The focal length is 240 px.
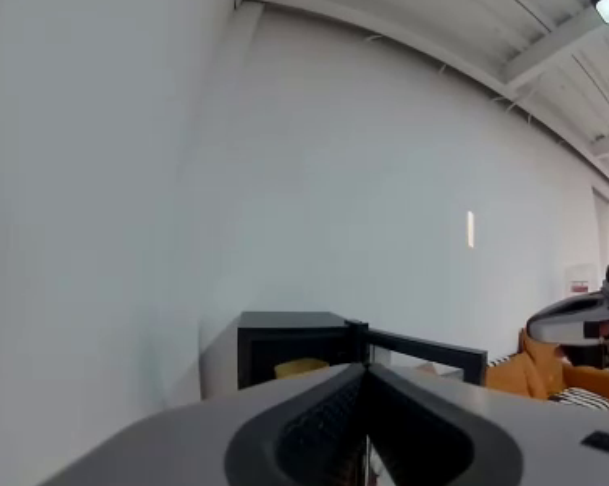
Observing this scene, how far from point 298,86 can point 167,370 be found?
1.445 m

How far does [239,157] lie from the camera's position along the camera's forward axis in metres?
1.097

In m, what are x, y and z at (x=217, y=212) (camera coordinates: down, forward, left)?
(-0.129, 1.043, 0.372)

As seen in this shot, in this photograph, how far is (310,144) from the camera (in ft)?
3.831

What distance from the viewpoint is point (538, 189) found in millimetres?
1497

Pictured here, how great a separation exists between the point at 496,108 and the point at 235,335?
8.238 ft

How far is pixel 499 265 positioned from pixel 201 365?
180.3cm

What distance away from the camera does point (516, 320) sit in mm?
1267

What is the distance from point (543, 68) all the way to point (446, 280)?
1.784m

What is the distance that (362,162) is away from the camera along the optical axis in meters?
1.204

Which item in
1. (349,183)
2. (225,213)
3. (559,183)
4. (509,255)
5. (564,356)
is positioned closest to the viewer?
(564,356)

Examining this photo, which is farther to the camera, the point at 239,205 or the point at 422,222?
the point at 422,222

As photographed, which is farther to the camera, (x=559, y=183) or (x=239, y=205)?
(x=559, y=183)

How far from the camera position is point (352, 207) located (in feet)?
3.810

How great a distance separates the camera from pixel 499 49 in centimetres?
120.7

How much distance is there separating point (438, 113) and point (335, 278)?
4.290 ft

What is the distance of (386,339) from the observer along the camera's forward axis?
0.601 metres

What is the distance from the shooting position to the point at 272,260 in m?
1.061

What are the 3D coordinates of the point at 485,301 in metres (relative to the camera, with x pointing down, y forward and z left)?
(0.373, 1.234, -1.119)

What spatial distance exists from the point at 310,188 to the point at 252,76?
0.693 metres

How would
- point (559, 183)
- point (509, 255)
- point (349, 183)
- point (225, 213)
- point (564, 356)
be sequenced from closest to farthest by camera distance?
point (564, 356) < point (225, 213) < point (349, 183) < point (509, 255) < point (559, 183)

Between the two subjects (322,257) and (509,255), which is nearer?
(322,257)

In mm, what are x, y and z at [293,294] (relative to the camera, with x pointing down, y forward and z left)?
(223, 1056, 52)
